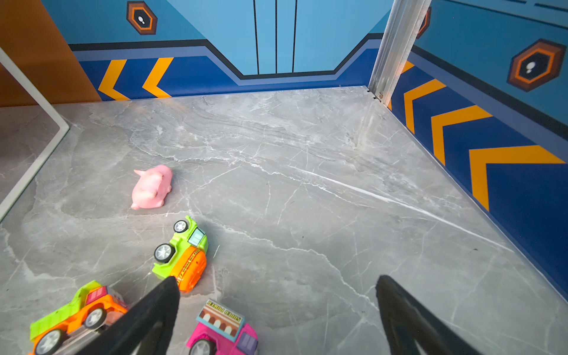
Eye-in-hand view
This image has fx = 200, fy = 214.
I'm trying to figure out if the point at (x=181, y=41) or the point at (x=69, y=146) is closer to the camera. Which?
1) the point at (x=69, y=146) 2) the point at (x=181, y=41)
1

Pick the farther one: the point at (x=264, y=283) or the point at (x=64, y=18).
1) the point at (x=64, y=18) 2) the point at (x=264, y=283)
1

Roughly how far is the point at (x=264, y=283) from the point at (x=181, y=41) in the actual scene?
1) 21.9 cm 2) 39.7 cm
2

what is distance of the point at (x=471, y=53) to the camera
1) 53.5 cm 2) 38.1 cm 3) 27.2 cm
3

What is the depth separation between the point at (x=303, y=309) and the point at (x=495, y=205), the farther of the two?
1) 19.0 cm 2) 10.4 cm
2

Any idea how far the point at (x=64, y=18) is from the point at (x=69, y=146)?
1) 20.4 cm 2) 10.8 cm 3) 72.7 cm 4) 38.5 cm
1

